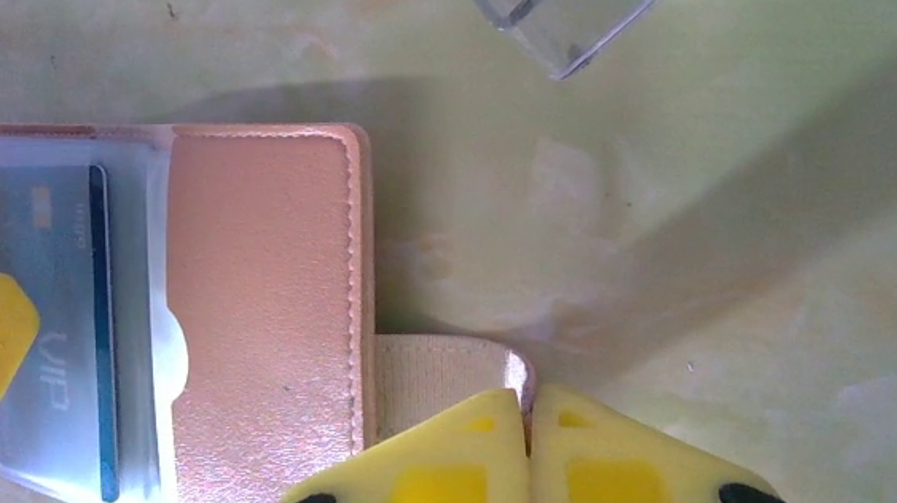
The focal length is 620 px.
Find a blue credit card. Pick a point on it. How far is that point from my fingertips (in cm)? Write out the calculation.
Where the fingertips would meet: pixel (526, 420), depth: about 9.3 cm
Blue credit card: pixel (58, 408), depth: about 16.4 cm
Forward = object depth - fingertip depth = 16.4 - 9.3 = 7.1 cm
Right of the fingertips: about -12.3 cm
Down from the fingertips: about 2.5 cm
Total distance = sqrt(forward^2 + right^2 + down^2) = sqrt(7.1^2 + (-12.3)^2 + 2.5^2) = 14.4 cm
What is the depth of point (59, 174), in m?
0.164
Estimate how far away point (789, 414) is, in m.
0.097
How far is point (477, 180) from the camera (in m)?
0.119
